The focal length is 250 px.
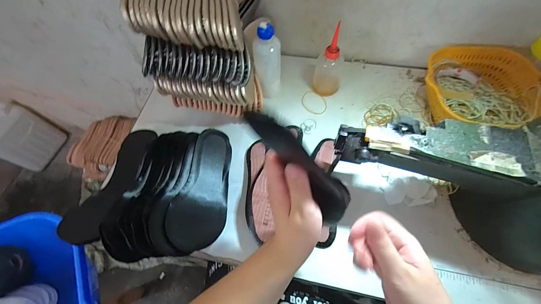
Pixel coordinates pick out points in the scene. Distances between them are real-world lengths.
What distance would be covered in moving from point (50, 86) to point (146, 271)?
3.012 ft

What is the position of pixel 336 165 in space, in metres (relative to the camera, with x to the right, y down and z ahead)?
(0.138, 0.027, 0.517)

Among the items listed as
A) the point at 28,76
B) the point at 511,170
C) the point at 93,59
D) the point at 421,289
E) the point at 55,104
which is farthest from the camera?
the point at 55,104

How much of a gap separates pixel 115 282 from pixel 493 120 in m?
1.491

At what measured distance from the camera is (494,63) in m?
0.525

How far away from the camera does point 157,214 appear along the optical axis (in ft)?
1.353

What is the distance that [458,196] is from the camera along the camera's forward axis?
0.454m

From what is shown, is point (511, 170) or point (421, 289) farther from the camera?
point (511, 170)

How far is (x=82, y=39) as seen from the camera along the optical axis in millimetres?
750

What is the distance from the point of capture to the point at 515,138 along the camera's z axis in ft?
1.039

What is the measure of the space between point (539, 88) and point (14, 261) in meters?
1.106

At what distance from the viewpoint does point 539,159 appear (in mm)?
303

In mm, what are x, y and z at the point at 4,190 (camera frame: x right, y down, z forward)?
(-1415, 202, 1309)

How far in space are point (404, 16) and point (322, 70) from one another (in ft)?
0.653

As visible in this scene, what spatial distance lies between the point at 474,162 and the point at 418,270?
168mm

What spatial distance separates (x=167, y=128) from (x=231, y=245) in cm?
30.1

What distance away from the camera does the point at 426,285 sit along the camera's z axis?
23.0 cm

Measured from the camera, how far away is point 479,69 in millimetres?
541

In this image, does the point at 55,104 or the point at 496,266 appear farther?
the point at 55,104

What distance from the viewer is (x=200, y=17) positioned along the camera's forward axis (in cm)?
35.0

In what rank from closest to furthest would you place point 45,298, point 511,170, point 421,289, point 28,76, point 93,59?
point 421,289
point 511,170
point 45,298
point 93,59
point 28,76

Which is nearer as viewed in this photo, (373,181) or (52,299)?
(373,181)

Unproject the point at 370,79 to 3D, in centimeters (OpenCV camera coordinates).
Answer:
(24.3, -17.7, 60.1)
